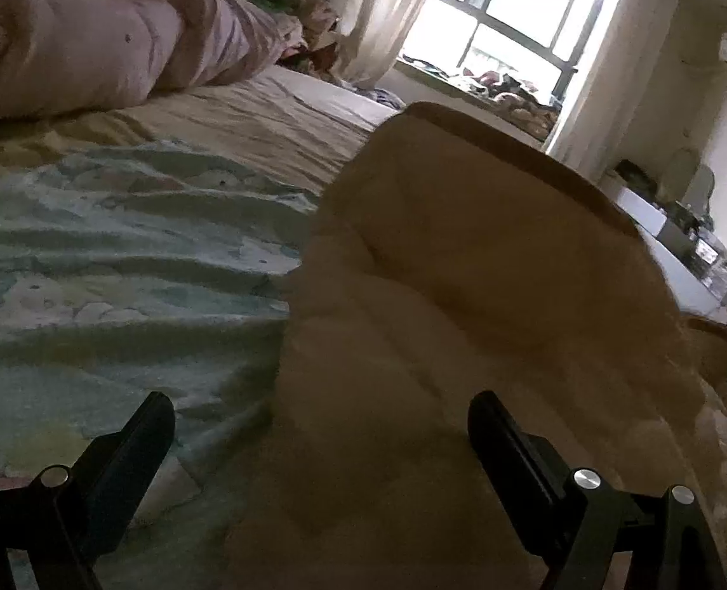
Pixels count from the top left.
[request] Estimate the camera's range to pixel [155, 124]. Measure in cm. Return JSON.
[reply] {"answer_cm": 49.0}
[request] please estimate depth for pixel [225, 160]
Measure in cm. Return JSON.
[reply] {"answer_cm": 42.4}
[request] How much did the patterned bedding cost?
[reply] I can't tell the price of the bedding from a photo.
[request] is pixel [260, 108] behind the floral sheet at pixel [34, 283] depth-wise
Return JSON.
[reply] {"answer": true}
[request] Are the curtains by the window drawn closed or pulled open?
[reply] Pulled open
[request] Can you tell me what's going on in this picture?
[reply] A two-fingered gripper is held in front of a large brown, creased object beside a bed with rumpled bedding, with a bright window and a cluttered surface in the background.
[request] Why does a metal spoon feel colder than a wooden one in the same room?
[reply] Metal conducts heat away from your hand faster than wood does, so it feels colder.
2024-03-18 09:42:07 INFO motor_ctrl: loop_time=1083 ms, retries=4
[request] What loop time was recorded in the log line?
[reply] The recorded loop time was 1083 ms.
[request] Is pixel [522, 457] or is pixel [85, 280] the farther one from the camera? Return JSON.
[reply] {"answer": "pixel [85, 280]"}
